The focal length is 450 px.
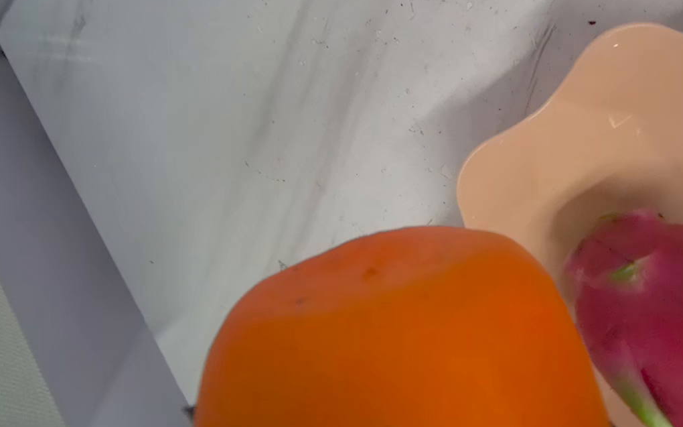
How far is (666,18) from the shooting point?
22.5 centimetres

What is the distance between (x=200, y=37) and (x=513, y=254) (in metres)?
0.39

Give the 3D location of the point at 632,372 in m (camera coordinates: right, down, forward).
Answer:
(0.132, 0.067, 0.193)

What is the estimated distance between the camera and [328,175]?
362 millimetres

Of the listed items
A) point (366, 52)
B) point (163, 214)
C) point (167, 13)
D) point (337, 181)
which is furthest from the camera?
point (163, 214)

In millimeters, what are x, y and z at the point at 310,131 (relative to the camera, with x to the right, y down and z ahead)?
(-22, -62, 363)

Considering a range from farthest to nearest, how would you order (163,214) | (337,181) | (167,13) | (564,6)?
(163,214) > (167,13) > (337,181) > (564,6)

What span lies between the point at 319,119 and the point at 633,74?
224mm

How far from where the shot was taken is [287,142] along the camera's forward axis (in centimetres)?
37.6

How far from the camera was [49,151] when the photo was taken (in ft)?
1.87

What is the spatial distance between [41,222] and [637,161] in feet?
1.84

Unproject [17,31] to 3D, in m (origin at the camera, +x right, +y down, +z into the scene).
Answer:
(-0.342, -0.186, 0.533)

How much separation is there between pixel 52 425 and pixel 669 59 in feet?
1.35

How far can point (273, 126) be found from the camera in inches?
14.98

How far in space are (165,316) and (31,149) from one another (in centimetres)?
24.8

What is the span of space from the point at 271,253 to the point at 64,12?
32.1 centimetres

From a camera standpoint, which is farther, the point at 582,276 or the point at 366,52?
the point at 366,52

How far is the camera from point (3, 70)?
58.7cm

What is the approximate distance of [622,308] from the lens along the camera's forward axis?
197 millimetres

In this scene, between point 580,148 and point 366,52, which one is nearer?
point 580,148

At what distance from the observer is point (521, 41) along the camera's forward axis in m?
0.27

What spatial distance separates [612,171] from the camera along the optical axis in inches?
9.49

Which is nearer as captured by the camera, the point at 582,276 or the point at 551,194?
the point at 582,276
